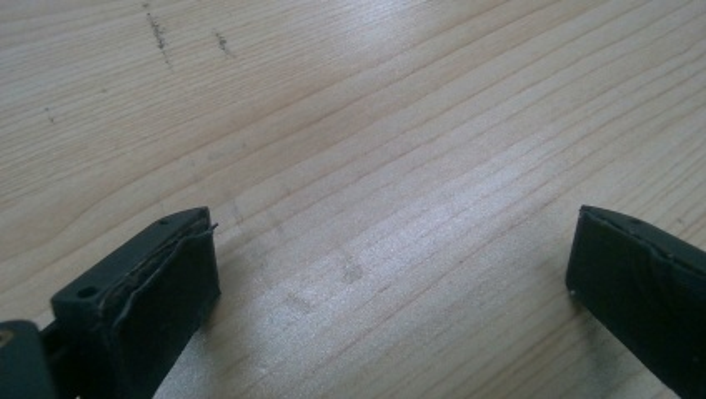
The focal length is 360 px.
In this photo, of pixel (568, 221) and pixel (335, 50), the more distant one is pixel (335, 50).
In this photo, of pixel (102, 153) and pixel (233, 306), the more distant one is pixel (102, 153).
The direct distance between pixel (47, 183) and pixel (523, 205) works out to 14.7 centimeters.
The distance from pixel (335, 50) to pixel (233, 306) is 9.8 centimeters.
